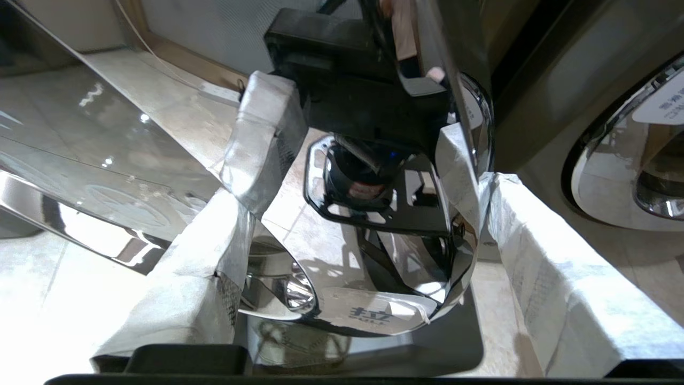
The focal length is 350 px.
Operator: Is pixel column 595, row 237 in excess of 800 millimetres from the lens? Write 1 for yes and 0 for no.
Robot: 0
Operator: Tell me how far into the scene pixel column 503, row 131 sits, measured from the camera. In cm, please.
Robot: About 41.0 centimetres from the camera.
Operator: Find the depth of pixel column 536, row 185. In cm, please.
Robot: Pixel column 536, row 185 sits about 45.6 centimetres away.
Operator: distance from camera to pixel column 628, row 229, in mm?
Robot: About 509 millimetres from the camera.
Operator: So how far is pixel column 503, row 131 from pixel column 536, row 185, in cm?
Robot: Estimated: 10.0 centimetres.
